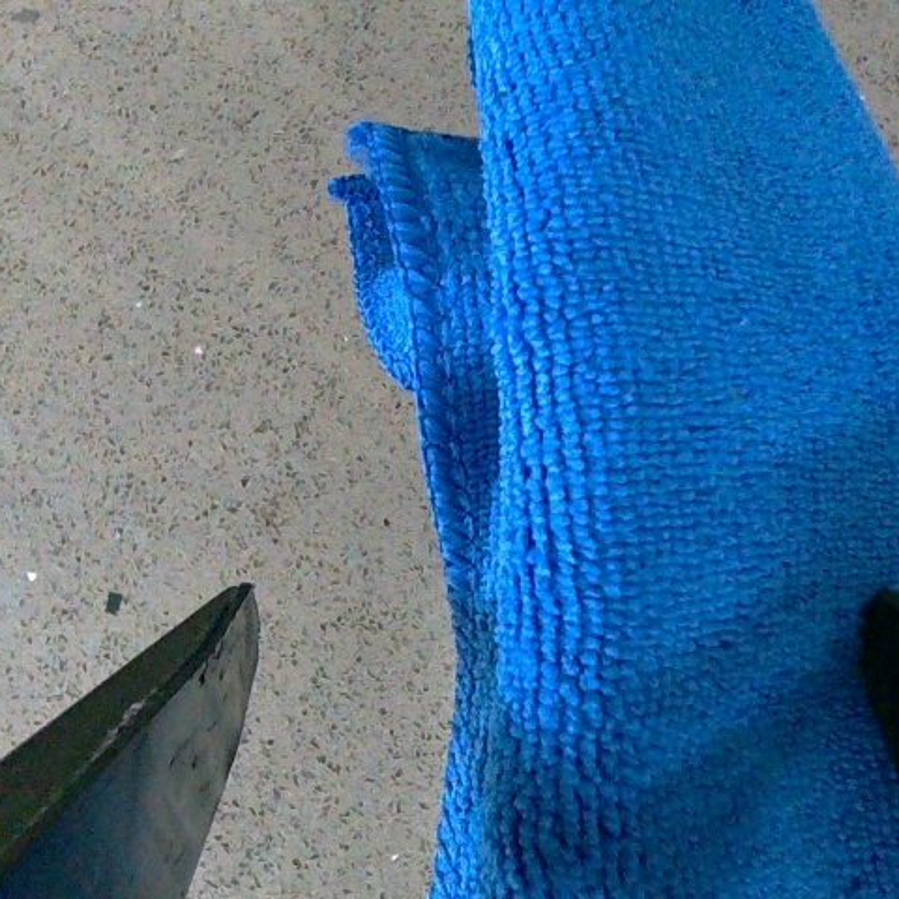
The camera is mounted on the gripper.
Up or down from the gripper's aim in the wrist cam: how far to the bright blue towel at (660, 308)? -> Up 0.041 meters.
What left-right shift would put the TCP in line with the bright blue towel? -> Right 0.012 meters.
